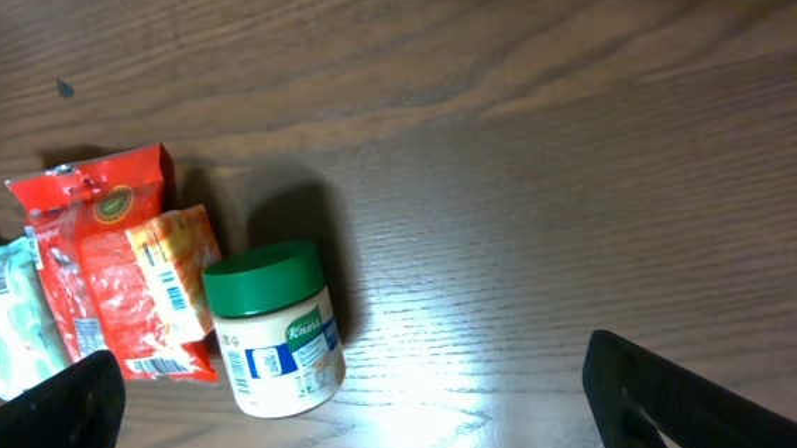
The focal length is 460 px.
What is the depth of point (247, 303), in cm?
23.3
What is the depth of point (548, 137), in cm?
23.8
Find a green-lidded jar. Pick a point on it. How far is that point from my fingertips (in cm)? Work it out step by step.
Where the fingertips would meet: pixel (340, 381), depth: about 9.5 cm
Green-lidded jar: pixel (265, 286), depth: about 23.2 cm
Ahead = object depth - fingertip depth = 23.2 - 9.5 = 13.7 cm
Right of the fingertips: about -3.8 cm
Down from the fingertips: about 0.2 cm
Distance = sqrt(ahead^2 + right^2 + down^2) = sqrt(13.7^2 + (-3.8)^2 + 0.2^2) = 14.2 cm
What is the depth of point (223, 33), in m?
0.27
